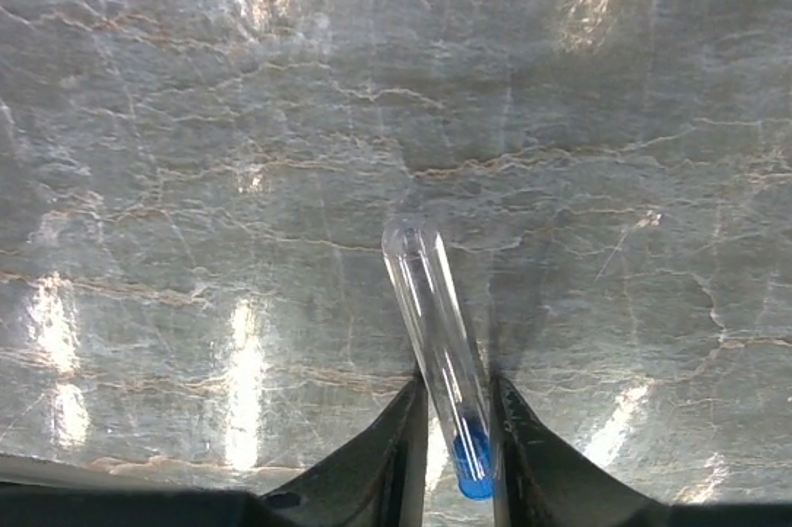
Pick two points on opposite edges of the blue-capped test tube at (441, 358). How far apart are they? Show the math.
Actual size ~ 1.5 cm
Endpoints: (419, 365), (475, 348)
Size in pixels = sqrt((475 - 419)**2 + (365 - 348)**2) = 59 px
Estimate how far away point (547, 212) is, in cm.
12.0
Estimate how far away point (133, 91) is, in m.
0.105
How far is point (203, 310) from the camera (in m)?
0.135
